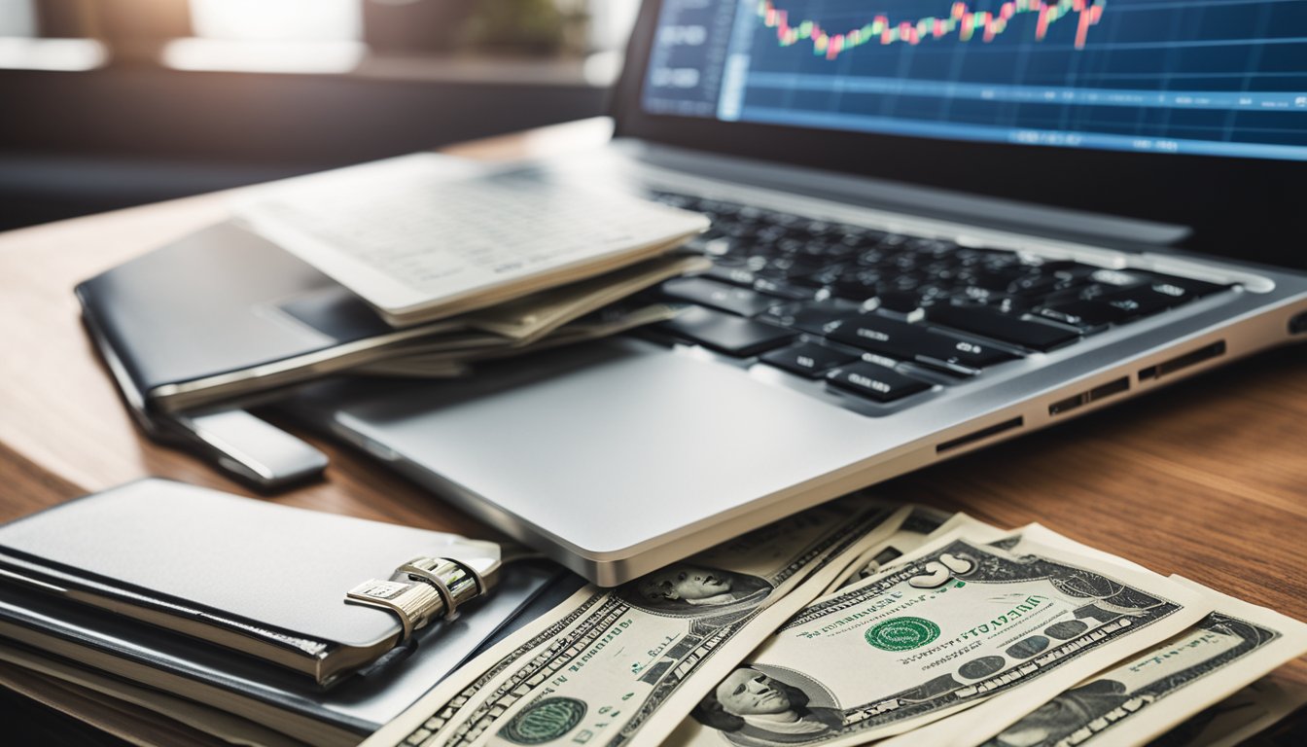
### Of the point at column 844, row 459 and the laptop keyboard, which is a longer way from the camera?
Options: the point at column 844, row 459 | the laptop keyboard
the laptop keyboard

### What's the range from the camera to the notebook cover at column 217, row 309?
Options: 59.3 cm | 6.0 cm | 27.7 cm | 12.9 cm
59.3 cm

### Using depth, how far is the laptop keyboard at column 892, row 302 from the printed page with numbers at column 459, row 233?
Options: 24.0 cm | 36.6 cm | 10.3 cm | 15.7 cm
15.7 cm

### Tell me the distance from the viewpoint to the printed page with numbers at column 459, row 233.
Options: 60.3 cm | 27.8 cm | 284.0 cm | 130.9 cm
60.3 cm

### Which object, the point at column 1229, row 308 or the point at column 34, row 602, has more distance to the camera?
Options: the point at column 34, row 602 | the point at column 1229, row 308
the point at column 1229, row 308

### Report the depth value at the point at column 363, row 565.
Options: 44.4 cm | 88.6 cm
44.4 cm

